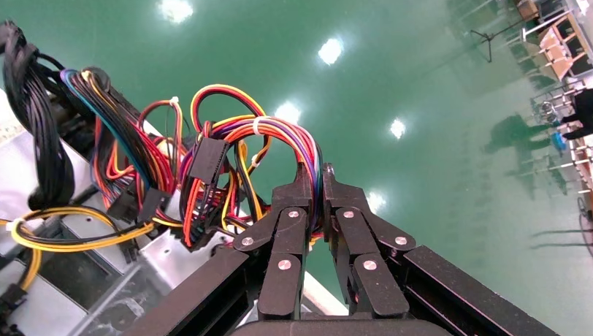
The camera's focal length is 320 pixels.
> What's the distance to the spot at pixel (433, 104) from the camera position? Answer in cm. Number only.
305.4
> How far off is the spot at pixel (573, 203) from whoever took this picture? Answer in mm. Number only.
5038
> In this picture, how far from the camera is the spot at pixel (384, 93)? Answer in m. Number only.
2.590
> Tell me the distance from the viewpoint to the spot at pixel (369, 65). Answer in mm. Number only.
2581
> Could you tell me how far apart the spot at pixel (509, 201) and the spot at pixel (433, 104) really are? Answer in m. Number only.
1.528
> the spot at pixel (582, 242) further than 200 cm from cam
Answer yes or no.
yes
